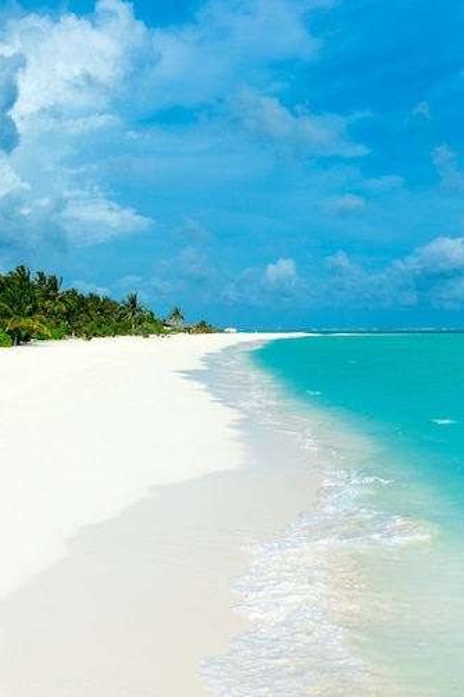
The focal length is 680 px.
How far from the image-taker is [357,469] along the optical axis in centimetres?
1438

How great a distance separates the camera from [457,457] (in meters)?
16.5

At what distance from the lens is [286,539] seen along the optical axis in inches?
355

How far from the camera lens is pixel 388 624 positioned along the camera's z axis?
21.4 ft

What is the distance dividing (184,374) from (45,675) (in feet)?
113

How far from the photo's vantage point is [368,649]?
19.5 ft

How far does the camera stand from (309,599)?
6.98 meters

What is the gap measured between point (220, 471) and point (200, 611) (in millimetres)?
6516

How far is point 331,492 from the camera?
11875 millimetres

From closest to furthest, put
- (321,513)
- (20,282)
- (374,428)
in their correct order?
(321,513) → (374,428) → (20,282)

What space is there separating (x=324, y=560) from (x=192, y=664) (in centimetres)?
306

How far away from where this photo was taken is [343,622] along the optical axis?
646 centimetres

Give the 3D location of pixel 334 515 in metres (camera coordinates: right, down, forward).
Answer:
(1.56, 2.56, 10.33)

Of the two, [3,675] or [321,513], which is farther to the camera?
[321,513]

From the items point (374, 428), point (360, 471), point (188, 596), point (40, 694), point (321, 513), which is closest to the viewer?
point (40, 694)

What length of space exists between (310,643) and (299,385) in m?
31.4

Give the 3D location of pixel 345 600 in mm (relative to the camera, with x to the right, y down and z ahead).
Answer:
(1171, 2608, 6982)

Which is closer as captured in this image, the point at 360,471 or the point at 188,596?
the point at 188,596

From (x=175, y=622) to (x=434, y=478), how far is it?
892cm

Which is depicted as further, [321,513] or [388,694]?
[321,513]

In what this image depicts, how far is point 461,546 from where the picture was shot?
9.28 m

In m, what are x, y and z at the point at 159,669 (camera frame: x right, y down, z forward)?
(-0.59, 2.60, 5.43)

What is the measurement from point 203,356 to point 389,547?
58412 mm
